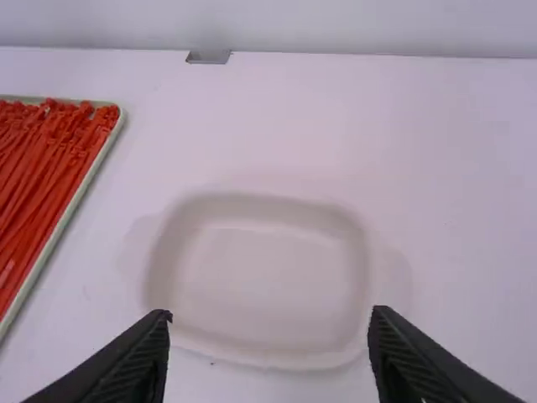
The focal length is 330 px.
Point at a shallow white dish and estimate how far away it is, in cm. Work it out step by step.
Location: (260, 276)
Opposite edges: (248, 362), (273, 196)
Apparent size = sqrt((273 - 248)^2 + (362 - 196)^2) = 168 px
Physical size ≈ 14.4 cm
Depth = focal length * physical size / apparent size = 330 * 14.4 / 168 = 28.3 cm
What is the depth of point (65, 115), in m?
0.424
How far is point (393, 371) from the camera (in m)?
0.080
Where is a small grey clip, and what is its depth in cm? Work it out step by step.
Location: (196, 56)
Opposite edges: (186, 57), (228, 57)
Apparent size = 228 - 186 = 42 px
Physical size ≈ 6.5 cm
Depth = focal length * physical size / apparent size = 330 * 6.5 / 42 = 51.1 cm
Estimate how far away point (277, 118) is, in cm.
40.9
